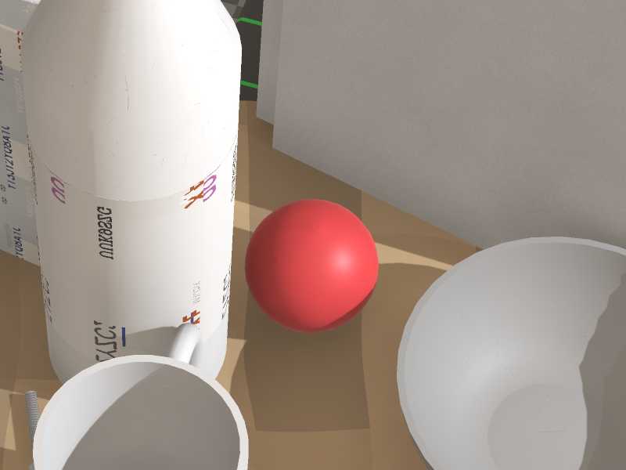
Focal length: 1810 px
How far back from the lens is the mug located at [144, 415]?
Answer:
Approx. 0.687 metres.
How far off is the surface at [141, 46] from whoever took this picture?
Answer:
Approx. 0.587 metres.
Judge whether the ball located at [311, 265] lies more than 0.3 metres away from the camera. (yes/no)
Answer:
Yes.
